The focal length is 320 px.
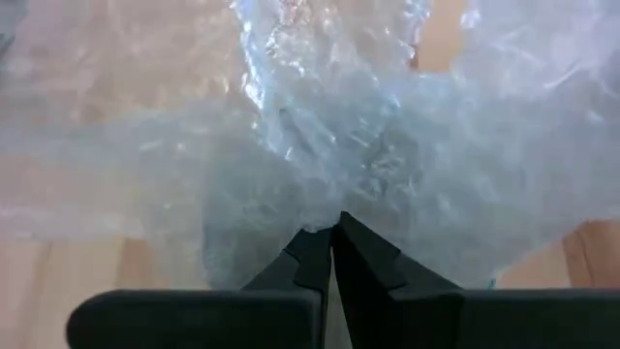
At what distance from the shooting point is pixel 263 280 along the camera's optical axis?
0.062 meters

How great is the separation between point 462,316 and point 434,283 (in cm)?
2.7

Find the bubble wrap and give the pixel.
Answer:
(333, 203)

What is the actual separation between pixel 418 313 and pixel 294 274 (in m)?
0.027

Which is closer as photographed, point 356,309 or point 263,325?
point 263,325

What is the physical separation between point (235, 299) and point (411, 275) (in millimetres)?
42

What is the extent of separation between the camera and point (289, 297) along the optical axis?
0.114 ft

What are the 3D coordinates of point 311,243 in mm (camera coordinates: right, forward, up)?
(0, 79, -17)

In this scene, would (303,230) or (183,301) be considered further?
(303,230)

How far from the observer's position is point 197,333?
0.035 meters

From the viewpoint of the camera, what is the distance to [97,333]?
0.035 meters

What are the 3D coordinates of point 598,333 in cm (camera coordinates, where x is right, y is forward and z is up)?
(3.3, 3.5, -1.8)

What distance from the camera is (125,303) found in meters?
0.034

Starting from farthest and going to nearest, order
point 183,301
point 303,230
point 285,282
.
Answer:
point 303,230 → point 285,282 → point 183,301

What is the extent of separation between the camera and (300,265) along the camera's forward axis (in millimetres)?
68

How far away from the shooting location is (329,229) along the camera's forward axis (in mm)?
89

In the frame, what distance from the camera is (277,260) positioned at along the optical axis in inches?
2.75

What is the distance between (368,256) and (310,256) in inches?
0.52
